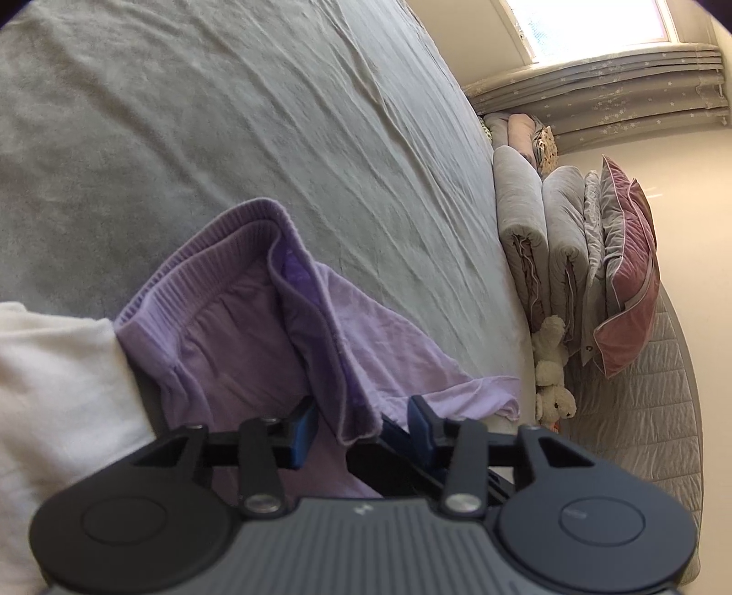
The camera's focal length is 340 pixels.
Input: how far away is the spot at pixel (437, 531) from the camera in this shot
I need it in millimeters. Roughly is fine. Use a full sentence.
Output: By my estimate, the spot at pixel (437, 531) is 53 millimeters from the camera.
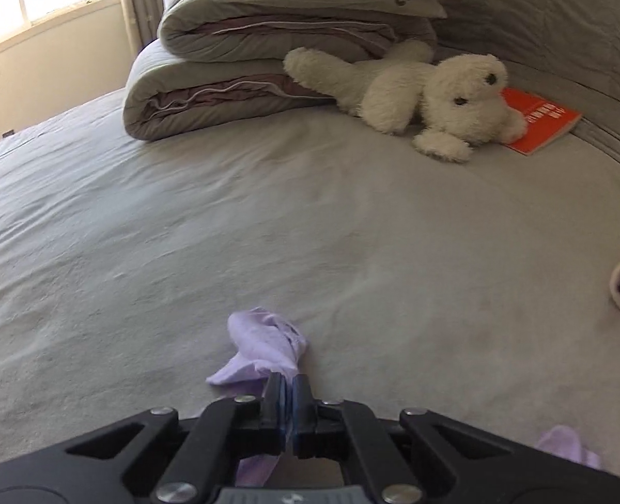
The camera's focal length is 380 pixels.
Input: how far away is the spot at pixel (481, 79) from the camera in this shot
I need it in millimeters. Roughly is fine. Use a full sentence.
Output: By my estimate, the spot at pixel (481, 79) is 397 millimeters from the camera.
